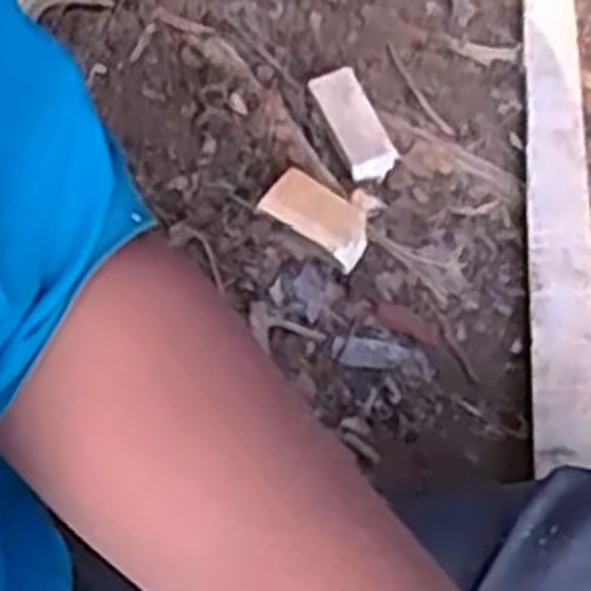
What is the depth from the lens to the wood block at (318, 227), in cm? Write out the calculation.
Edges: (272, 185), (365, 249)
Actual span across the view ≈ 8.3 cm
Span in pixels = sqrt((365 - 272)^2 + (249 - 185)^2) = 113 px
Focal length ≈ 1160 px
Distance from the camera = focal length * actual span / span in pixels = 1160 * 8.3 / 113 = 85.2 cm
